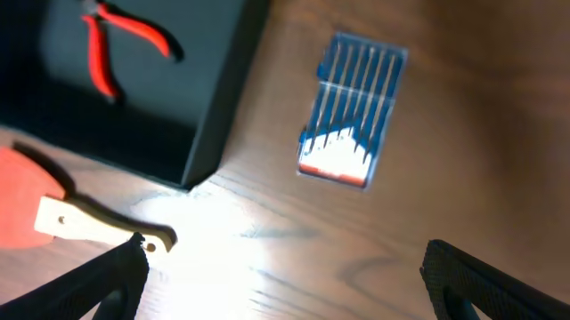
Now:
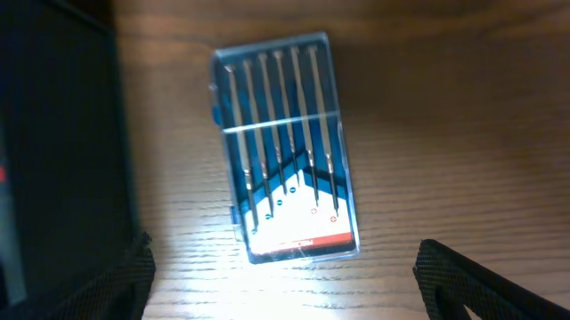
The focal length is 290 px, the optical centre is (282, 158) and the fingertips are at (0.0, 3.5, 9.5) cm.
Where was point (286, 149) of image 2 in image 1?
[351, 110]
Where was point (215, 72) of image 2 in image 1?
[331, 44]
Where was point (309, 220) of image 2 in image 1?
[343, 161]
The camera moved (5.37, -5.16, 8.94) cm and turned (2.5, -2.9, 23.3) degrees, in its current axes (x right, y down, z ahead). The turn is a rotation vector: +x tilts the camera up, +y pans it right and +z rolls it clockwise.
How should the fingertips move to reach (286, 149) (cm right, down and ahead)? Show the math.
In image 1: (351, 110)
Lens distortion: small
Without the rotation = (351, 110) rotated by (-2.5, 2.9, -23.3) degrees = (343, 96)
Shift in x = 343 - 286 = 57 px
Pixels from centre = 343 - 282 = 61 px
Depth = (focal length · move right - pixels from centre · move ahead) / shift = (290 · 5.37 - 61 · 8.94) / 57 = (1557.3 - 545.34) / 57 = 1011.96 / 57 = 17.8 cm
Right of the camera = (x - centre x) · depth / focal length = (286 - 282) · 17.8 / 290 = 0.2 cm
Down from the camera = (y - centre y) · depth / focal length = (149 - 158) · 17.8 / 290 = -0.6 cm
Offset = (right, down, depth) - fingertips = (0.2, -0.6, 17.8) - (0.0, 3.5, 9.5) = (0.2, -4.1, 8.3) cm
Is that point where the fingertips would close? no
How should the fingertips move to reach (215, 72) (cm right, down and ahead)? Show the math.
In image 1: (331, 44)
Lens distortion: small
Without the rotation = (331, 44) rotated by (-2.5, 2.9, -23.3) degrees = (299, 45)
Shift in x = 299 - 215 = 84 px
Pixels from centre = 299 - 282 = 17 px
Depth = (focal length · move right - pixels from centre · move ahead) / shift = (290 · 5.37 - 17 · 8.94) / 84 = (1557.3 - 151.98) / 84 = 1405.32 / 84 = 16.7 cm
Right of the camera = (x - centre x) · depth / focal length = (215 - 282) · 16.7 / 290 = -3.9 cm
Down from the camera = (y - centre y) · depth / focal length = (72 - 158) · 16.7 / 290 = -5.0 cm
Offset = (right, down, depth) - fingertips = (-3.9, -5.0, 16.7) - (0.0, 3.5, 9.5) = (-3.9, -8.5, 7.2) cm
Is that point where the fingertips would close? no
